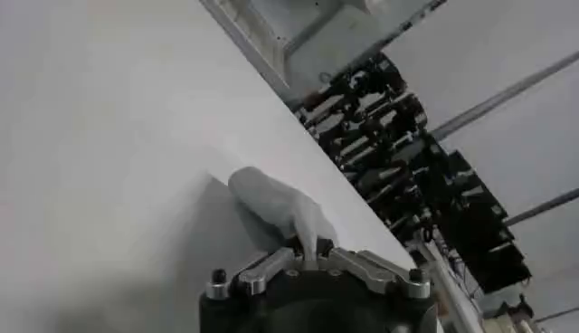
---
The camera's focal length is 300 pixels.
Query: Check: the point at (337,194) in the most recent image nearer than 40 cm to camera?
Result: No
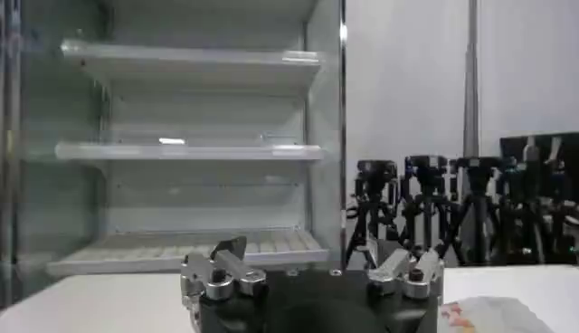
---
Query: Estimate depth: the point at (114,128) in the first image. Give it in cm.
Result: 20.8
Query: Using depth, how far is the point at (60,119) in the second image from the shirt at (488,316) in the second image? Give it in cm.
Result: 129.7
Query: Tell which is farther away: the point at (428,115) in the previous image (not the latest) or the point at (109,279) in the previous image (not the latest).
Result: point at (428,115) in the previous image (not the latest)
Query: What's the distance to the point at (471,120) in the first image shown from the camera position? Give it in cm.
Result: 183.5
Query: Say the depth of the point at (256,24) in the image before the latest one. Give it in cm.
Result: 105.9
